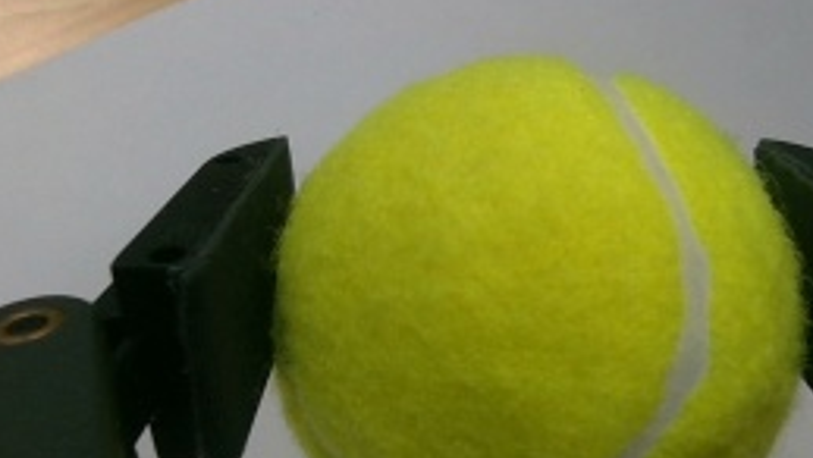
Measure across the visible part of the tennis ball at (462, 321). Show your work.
Actual span ≈ 6.7 cm
Opposite edges: (277, 321), (802, 321)
Span in pixels = 802 − 277 = 525 px
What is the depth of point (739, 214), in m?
0.081
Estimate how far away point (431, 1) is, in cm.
36.6
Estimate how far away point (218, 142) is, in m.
0.290
